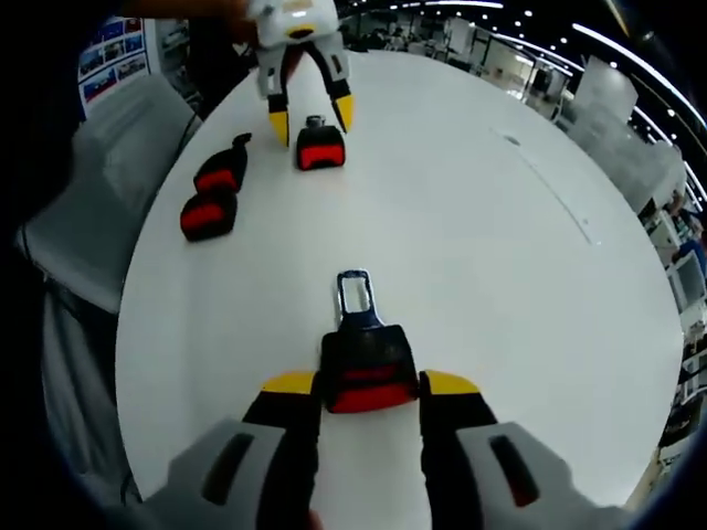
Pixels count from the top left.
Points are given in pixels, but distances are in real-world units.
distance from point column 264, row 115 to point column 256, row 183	22.6 cm
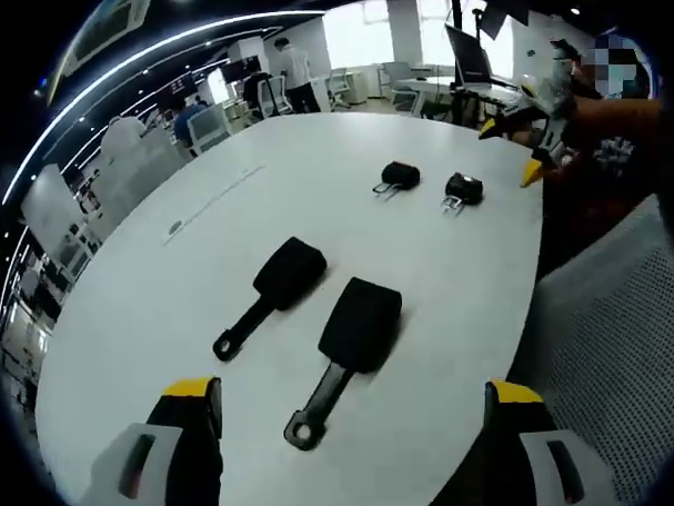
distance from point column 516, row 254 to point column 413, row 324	14.8 cm
